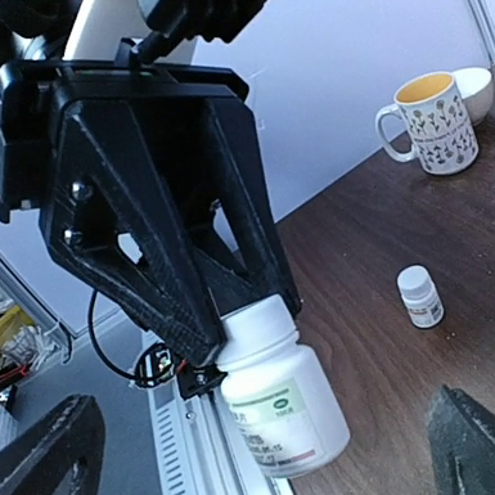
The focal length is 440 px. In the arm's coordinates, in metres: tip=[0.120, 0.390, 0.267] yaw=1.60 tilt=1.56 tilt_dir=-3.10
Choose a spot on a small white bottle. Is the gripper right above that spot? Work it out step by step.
Small white bottle: pixel (275, 390)
Going straight down, the gripper lands at: (304, 458)
Gap right in the picture ≈ 0.001 m
Gap up in the picture ≈ 0.012 m
Picture right, in the arm's axes = (cos(yaw), sin(yaw)) = (cos(1.60), sin(1.60)) = (-0.029, 1.000)
Picture up, in the arm's axes = (-sin(yaw), cos(yaw)) = (-1.000, -0.029)
Move = gap right × picture right + gap up × picture up = 0.001 × (-0.029, 1.000) + 0.012 × (-1.000, -0.029) = (-0.012, 0.001) m
Target = tip + move = (0.120, 0.390) + (-0.012, 0.001) = (0.108, 0.391) m
Distance to move = √((-0.012)² + 0.001²) = 0.012 m
Lined up (within 0.02 m)? 0.012 < 0.02, so yes
